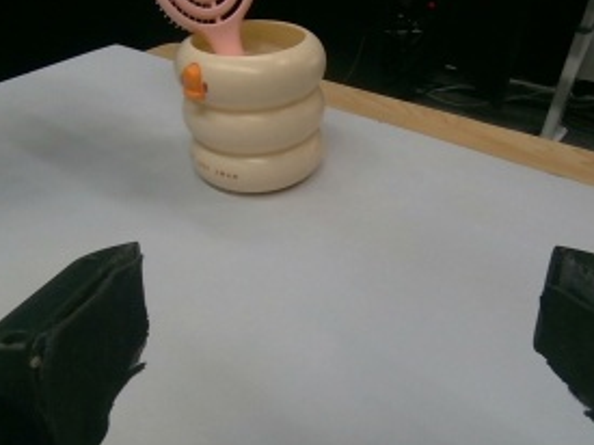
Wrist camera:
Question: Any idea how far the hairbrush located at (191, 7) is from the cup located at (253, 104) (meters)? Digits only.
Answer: 0.070

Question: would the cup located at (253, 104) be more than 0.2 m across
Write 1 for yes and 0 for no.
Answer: 0

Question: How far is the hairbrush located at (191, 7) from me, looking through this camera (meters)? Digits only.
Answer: 0.288

